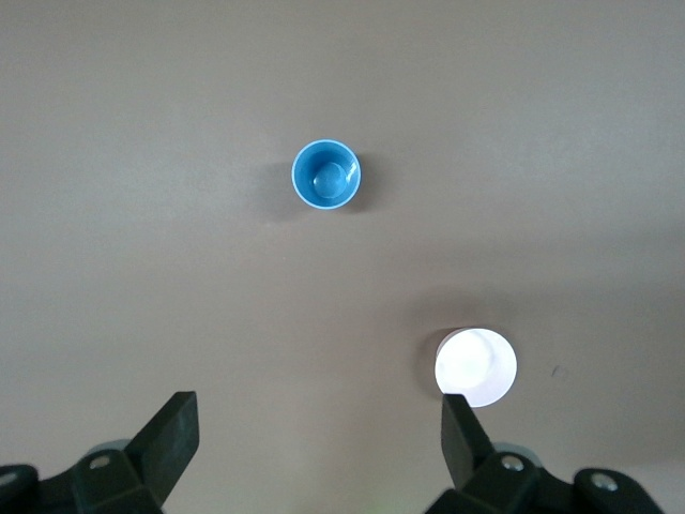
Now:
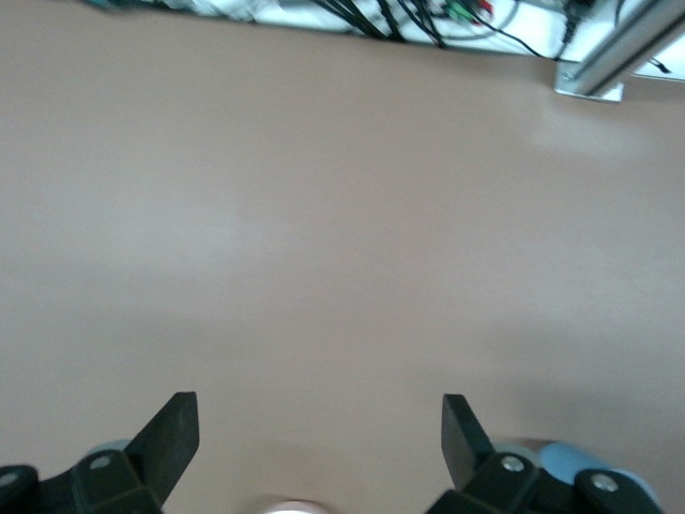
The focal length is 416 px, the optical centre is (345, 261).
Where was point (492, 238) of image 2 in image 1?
[580, 70]
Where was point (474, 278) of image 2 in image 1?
[570, 109]
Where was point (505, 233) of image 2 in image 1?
[590, 63]
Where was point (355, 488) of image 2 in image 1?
[504, 306]
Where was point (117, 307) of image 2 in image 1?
[268, 211]
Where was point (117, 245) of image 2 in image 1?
[252, 156]
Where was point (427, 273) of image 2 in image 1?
[530, 114]
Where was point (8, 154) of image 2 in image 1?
[124, 96]
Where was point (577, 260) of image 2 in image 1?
[654, 72]
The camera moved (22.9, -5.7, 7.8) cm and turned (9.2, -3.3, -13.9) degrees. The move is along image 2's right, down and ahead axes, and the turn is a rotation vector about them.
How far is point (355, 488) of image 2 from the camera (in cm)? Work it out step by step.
In image 1: (504, 306)
Lens distortion: small
With the camera's turn undone = (504, 306) rotated by (-9.2, 3.3, 13.9) degrees = (514, 420)
Parallax in x = 514 - 355 = 159 px
Pixels from centre = 514 - 345 = 169 px
Depth = (focal length · move right - pixels from centre · move ahead) / parallax = (416 · 22.9 - 169 · 7.8) / 159 = (9526.4 - 1318.2) / 159 = 8208.2 / 159 = 51.6 cm
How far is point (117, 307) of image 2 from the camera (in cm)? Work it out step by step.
In image 1: (268, 211)
Lens distortion: small
With the camera's turn undone = (268, 211) rotated by (-9.2, 3.3, 13.9) degrees = (299, 264)
Parallax in x = 299 - 117 = 182 px
Pixels from centre = 299 - 345 = -46 px
Depth = (focal length · move right - pixels from centre · move ahead) / parallax = (416 · 22.9 - (-46) · 7.8) / 182 = (9526.4 - (-358.8)) / 182 = 9885.2 / 182 = 54.3 cm
